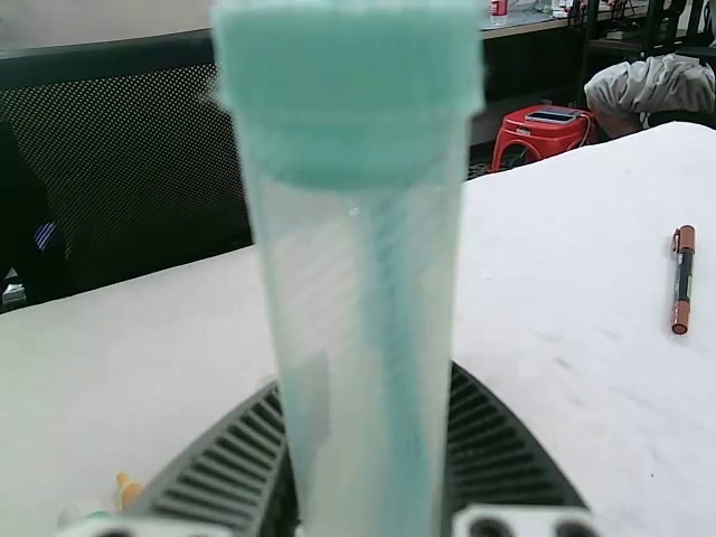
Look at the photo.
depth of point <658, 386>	28.4 cm
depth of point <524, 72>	223.3 cm
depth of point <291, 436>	14.0 cm
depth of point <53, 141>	57.8 cm
